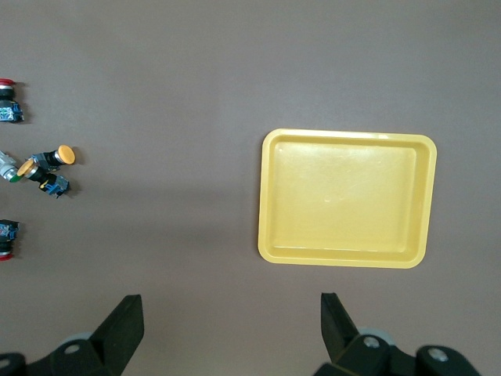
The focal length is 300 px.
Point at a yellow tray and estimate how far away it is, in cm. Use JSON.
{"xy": [347, 195], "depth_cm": 60.9}
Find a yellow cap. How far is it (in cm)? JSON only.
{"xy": [65, 152], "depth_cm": 57.9}
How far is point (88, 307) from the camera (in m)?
0.648
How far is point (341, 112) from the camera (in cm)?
58.8
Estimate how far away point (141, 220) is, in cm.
62.1
